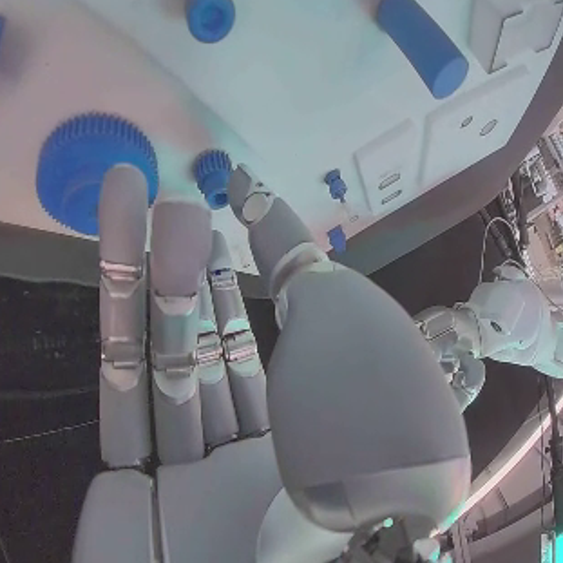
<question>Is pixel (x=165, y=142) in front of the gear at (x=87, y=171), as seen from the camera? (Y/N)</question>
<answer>N.</answer>
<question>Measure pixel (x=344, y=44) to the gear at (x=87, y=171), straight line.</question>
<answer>119 mm.</answer>
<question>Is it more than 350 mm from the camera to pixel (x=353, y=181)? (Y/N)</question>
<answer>N.</answer>
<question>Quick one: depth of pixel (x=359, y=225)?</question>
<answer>313 mm.</answer>
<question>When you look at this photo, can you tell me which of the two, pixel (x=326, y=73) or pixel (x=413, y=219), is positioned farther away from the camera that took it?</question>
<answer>Pixel (x=413, y=219).</answer>
